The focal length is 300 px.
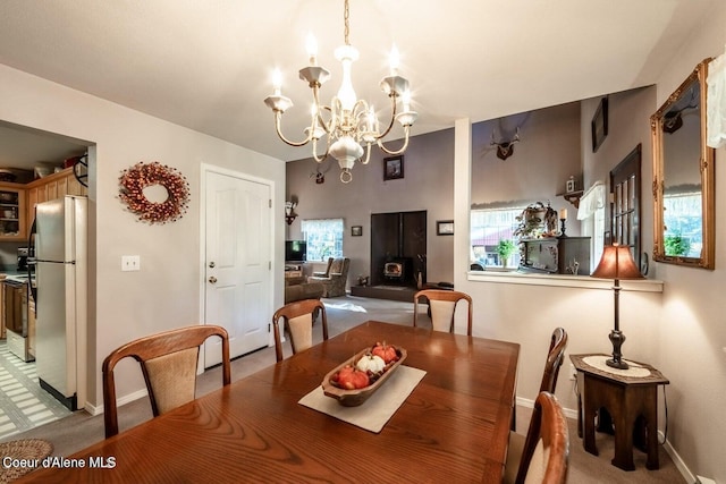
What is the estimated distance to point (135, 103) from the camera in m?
2.34

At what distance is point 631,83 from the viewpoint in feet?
6.71

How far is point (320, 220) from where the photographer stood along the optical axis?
870 centimetres

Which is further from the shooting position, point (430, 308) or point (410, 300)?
point (410, 300)

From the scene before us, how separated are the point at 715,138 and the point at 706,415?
133 centimetres

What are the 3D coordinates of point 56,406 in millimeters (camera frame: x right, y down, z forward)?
(-2417, 1296, 2385)

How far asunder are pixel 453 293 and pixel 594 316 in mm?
1017

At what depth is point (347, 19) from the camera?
1.48m

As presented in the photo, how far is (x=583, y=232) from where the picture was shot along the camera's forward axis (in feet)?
16.8

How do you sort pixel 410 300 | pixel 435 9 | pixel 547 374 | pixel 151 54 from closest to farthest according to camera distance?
1. pixel 547 374
2. pixel 435 9
3. pixel 151 54
4. pixel 410 300

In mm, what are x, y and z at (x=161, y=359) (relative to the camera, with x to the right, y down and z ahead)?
(-794, 465, 1194)

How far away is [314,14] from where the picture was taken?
1.46 metres

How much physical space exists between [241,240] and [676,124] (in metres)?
3.61

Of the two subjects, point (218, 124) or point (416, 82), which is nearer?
point (416, 82)

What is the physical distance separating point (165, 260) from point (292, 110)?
171 centimetres

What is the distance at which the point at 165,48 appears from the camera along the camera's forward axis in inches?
66.3

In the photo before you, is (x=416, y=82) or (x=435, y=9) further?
(x=416, y=82)

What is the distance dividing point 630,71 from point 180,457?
2944mm

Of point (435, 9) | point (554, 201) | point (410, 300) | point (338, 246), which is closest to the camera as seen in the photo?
point (435, 9)

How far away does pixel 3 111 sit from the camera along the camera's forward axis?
185 cm

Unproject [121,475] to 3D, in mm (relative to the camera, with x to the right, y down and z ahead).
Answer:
(-585, 567, 734)

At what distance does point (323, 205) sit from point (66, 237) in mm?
6552

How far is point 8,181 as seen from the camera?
4043 millimetres
